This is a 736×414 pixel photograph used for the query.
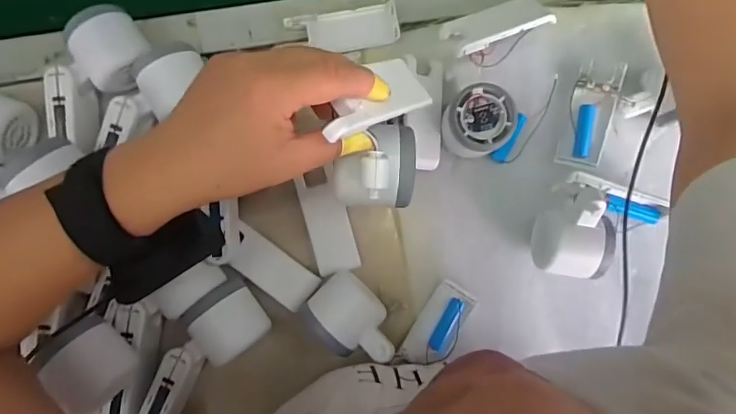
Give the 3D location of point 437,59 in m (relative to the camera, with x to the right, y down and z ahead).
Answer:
(0.065, -0.138, 0.445)

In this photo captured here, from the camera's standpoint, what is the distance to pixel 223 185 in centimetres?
25.3

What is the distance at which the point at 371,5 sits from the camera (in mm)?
454

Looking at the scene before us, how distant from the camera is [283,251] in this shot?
431mm

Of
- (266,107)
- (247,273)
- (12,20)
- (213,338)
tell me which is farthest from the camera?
(12,20)

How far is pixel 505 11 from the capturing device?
0.456 m

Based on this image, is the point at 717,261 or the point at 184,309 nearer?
the point at 717,261

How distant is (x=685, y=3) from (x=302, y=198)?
314 mm

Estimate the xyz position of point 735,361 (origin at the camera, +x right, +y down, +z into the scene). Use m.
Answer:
(0.169, 0.071, 0.219)

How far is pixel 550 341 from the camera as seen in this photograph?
44.2 centimetres

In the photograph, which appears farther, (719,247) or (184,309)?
(184,309)

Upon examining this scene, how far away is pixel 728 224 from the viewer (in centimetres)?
25.1

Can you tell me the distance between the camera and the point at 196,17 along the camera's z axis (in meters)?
0.452

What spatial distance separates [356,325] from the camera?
0.396 meters

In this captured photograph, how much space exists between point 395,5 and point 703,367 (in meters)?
0.379

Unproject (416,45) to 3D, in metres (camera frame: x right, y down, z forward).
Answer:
(0.046, -0.150, 0.445)

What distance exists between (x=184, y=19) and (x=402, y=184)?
0.935 feet

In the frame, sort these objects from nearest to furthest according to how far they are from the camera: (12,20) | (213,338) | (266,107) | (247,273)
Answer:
1. (266,107)
2. (213,338)
3. (247,273)
4. (12,20)

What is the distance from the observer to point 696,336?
0.236 m

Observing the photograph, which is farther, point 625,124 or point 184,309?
point 625,124

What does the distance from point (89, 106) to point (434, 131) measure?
309 mm

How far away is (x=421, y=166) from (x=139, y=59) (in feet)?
0.874

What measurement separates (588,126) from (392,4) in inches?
8.54
